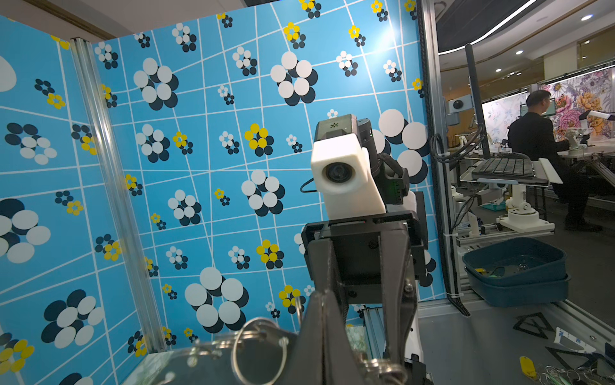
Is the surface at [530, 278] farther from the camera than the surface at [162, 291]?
No
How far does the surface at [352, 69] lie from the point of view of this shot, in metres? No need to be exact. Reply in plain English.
0.64 meters.
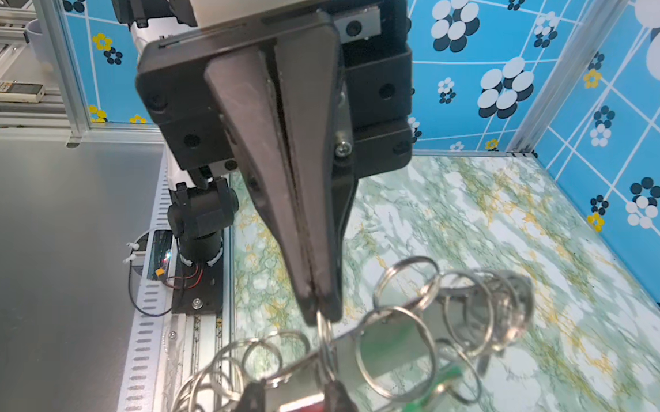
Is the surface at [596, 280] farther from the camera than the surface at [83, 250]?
Yes
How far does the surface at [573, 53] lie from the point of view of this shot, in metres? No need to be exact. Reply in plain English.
0.86 meters.
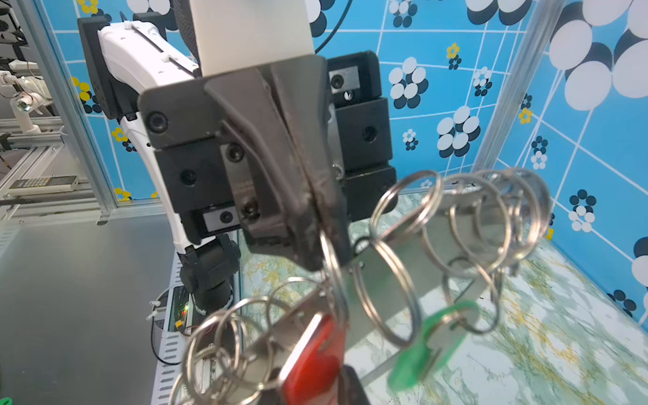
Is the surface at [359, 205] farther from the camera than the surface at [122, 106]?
No
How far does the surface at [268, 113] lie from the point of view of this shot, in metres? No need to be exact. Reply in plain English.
0.10 meters.
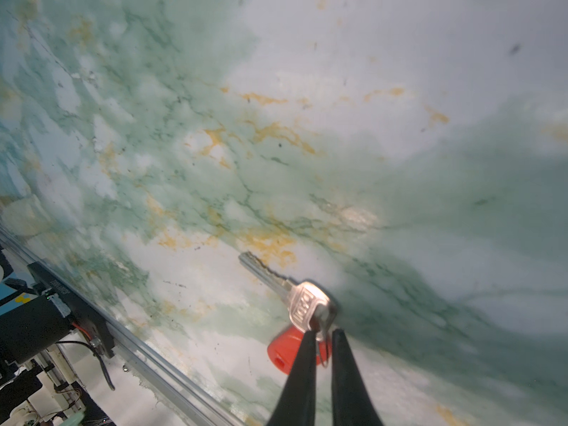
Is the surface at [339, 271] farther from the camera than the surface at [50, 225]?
No
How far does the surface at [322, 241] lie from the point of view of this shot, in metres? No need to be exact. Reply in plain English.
0.09 meters.
